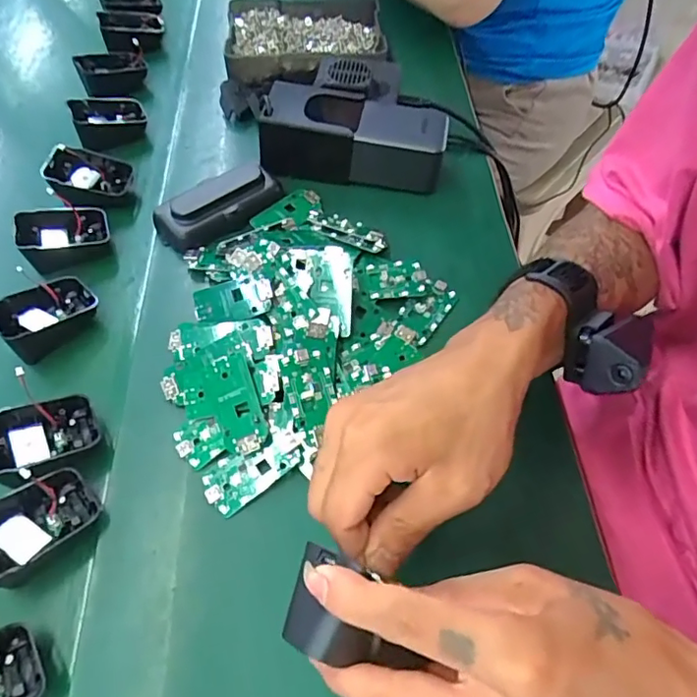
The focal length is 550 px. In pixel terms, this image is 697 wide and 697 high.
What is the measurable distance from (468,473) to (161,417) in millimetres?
216

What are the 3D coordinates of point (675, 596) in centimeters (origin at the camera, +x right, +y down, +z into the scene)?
(20.7, 15.7, 36.6)

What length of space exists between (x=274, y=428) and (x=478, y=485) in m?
0.146

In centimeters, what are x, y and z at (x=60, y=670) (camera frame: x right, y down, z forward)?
(-16.3, 18.2, 30.6)

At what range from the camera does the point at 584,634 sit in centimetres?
20.9

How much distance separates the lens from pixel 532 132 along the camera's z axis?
2.477 feet

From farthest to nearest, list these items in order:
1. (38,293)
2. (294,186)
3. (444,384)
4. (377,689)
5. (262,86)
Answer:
(262,86)
(294,186)
(38,293)
(444,384)
(377,689)

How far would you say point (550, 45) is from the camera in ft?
2.246

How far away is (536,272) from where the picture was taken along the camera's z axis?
328mm

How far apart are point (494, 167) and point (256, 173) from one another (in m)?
0.241

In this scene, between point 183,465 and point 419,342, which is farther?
point 419,342

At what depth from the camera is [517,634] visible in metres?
0.196

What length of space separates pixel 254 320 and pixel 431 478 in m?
0.180

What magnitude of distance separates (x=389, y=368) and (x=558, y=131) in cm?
57.5

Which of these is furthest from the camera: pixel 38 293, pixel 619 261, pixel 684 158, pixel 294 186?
pixel 294 186

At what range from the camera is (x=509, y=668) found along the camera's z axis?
0.188 metres

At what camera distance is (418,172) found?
18.59 inches

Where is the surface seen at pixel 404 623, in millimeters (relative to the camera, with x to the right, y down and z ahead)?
(20, 99, 202)

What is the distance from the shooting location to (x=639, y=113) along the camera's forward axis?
0.361 m

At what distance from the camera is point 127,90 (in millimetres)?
570

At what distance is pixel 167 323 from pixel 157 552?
0.546ft

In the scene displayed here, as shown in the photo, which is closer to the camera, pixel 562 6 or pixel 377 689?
pixel 377 689

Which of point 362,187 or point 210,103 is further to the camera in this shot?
point 210,103
